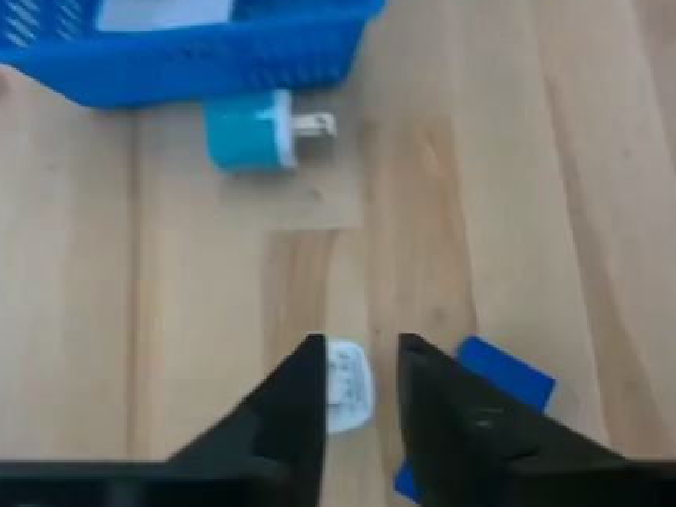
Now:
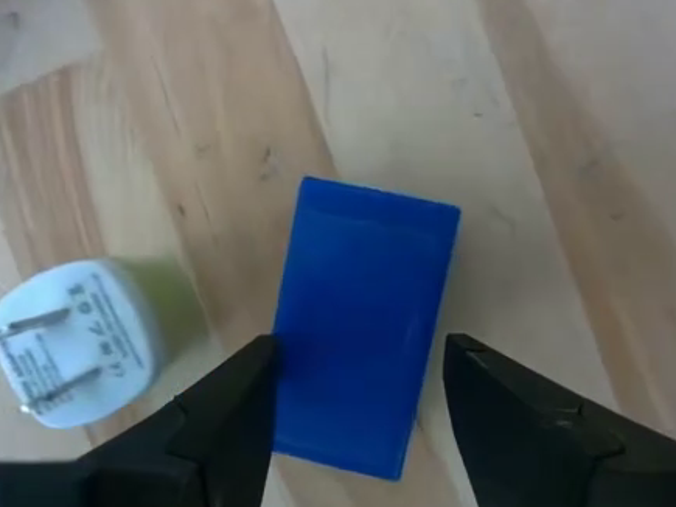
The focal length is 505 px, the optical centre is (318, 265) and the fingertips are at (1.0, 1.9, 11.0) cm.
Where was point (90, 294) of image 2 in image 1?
[350, 360]
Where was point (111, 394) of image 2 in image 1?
[343, 420]
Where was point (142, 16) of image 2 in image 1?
[389, 217]
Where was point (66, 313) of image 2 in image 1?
[332, 366]
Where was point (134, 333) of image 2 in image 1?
[367, 388]
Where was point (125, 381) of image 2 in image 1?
[353, 415]
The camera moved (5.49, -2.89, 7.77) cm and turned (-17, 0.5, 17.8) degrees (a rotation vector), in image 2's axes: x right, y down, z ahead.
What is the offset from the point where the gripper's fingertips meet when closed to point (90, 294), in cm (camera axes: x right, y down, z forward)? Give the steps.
In image 1: (350, 360)
Lens distortion: small
With the camera's turn undone = (350, 360) rotated by (17, -0.5, -17.8) degrees = (350, 198)
Parallax in x = 350 − 90 = 260 px
Pixels from centre = 350 − 318 = 32 px
Depth = (focal length × move right − pixels from centre × move ahead) ÷ parallax = (505 × 5.49 − 32 × 7.77) ÷ 260 = (2772.45 − 248.64) ÷ 260 = 2523.81 ÷ 260 = 9.7 cm
Right of the camera = (x − centre x) × depth ÷ focal length = (90 − 318) × 9.7 ÷ 505 = -4.4 cm
Down from the camera = (y − centre y) × depth ÷ focal length = (294 − 265) × 9.7 ÷ 505 = 0.6 cm
Offset = (right, down, depth) − fingertips = (-4.4, 0.6, 9.7) − (1.0, 1.9, 11.0) = (-5.4, -1.3, -1.3) cm
Between the fingers? no
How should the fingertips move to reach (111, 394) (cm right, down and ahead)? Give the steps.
In image 1: (343, 420)
Lens distortion: small
With the camera's turn undone = (343, 420) rotated by (17, -0.5, -17.8) degrees = (359, 254)
Parallax in x = 359 − 111 = 248 px
Pixels from centre = 359 − 318 = 41 px
Depth = (focal length × move right − pixels from centre × move ahead) ÷ parallax = (505 × 5.49 − 41 × 7.77) ÷ 248 = (2772.45 − 318.57) ÷ 248 = 2453.88 ÷ 248 = 9.9 cm
Right of the camera = (x − centre x) × depth ÷ focal length = (111 − 318) × 9.9 ÷ 505 = -4.1 cm
Down from the camera = (y − centre y) × depth ÷ focal length = (394 − 265) × 9.9 ÷ 505 = 2.5 cm
Offset = (right, down, depth) − fingertips = (-4.1, 2.5, 9.9) − (1.0, 1.9, 11.0) = (-5.1, 0.6, -1.1) cm
Between the fingers? no
